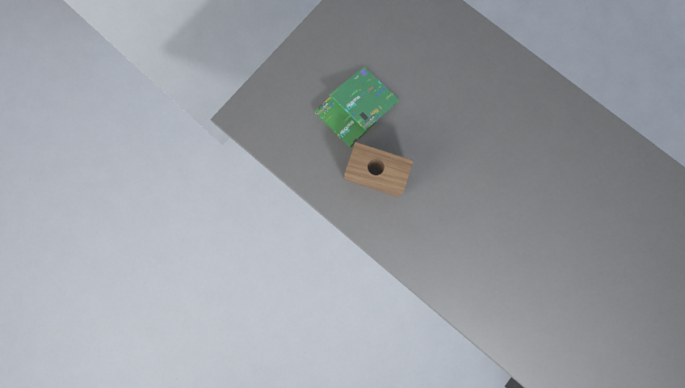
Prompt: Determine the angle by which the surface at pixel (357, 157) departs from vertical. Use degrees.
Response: About 90 deg.

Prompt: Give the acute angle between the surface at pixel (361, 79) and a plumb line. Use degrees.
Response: About 76 deg.

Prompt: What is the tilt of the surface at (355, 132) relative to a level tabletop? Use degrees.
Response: About 0 deg.

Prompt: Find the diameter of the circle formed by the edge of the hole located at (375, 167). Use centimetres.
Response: About 2.9 centimetres.

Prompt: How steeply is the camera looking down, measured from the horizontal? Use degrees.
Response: About 81 deg.

